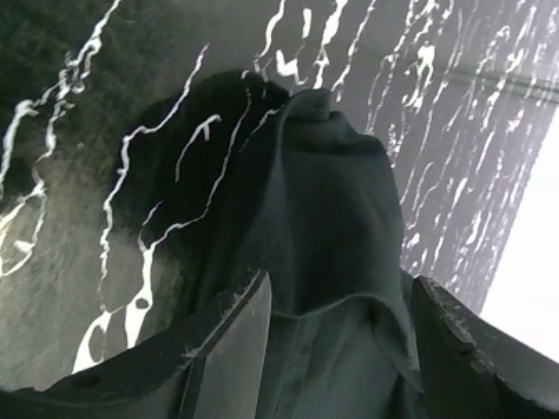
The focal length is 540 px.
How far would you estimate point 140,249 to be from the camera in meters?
0.186

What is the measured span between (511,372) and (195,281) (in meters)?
0.154

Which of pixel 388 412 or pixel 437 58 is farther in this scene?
pixel 388 412

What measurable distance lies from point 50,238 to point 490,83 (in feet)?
1.386

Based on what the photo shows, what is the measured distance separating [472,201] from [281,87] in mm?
384

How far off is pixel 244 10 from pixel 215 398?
141 mm

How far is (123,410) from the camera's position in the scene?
6.2cm

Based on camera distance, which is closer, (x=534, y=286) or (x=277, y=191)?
(x=277, y=191)

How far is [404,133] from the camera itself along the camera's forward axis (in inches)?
13.47

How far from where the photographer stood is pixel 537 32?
0.567 m

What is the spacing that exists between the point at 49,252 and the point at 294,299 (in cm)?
8.0

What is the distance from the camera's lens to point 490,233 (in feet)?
2.221

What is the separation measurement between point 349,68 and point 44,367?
0.590ft

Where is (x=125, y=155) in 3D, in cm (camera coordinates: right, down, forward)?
(-4.6, -1.6, 16.9)

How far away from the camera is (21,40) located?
0.135 metres

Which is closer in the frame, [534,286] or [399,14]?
[399,14]

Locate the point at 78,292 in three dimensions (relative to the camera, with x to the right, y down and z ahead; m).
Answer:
(-0.060, 0.025, 0.170)

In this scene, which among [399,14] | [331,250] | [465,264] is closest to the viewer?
[331,250]

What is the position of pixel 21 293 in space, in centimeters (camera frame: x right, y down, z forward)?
(-6.9, 2.3, 15.4)

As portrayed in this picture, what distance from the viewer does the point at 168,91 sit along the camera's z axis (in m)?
0.175

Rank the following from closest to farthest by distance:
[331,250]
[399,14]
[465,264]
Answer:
[331,250] < [399,14] < [465,264]

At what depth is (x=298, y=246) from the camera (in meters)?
0.200

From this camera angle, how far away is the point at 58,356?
0.562ft
